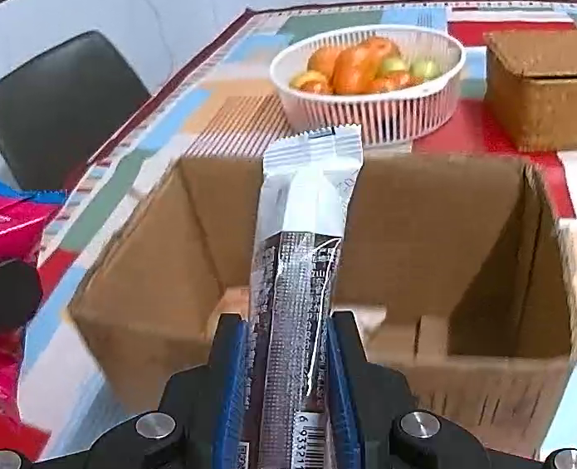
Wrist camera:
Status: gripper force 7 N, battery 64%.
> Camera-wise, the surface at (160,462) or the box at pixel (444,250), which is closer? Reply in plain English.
Comparing the surface at (160,462) and the box at pixel (444,250), the smaller distance from the camera belongs to the surface at (160,462).
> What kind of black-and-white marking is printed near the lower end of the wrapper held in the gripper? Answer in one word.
Barcode
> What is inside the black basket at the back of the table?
The basket is white rather than black, and it holds fruit.
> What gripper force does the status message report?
The reported gripper force is 7 N.
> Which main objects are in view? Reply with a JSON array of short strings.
["wrapped bar", "gripper", "open cardboard box", "basket of fruit", "brown box", "chair", "table", "pink package"]
